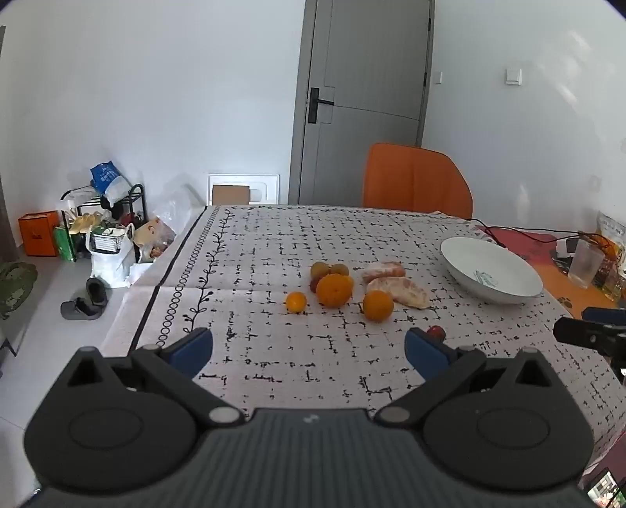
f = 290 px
depth from camera for the point at column 120, row 169
No need to be exact.
=> Its depth is about 1.6 m.
What distance separates the point at column 459, row 79 from the camera? No need to be exact.
=> It's roughly 1.3 m from the lens.
Give me the depth of the point at column 436, row 94. No need to be exact.
=> Somewhere near 1.6 m.
Find the distance between the point at column 457, row 42 and the camera. No need to be exact.
=> Close to 1.2 m.
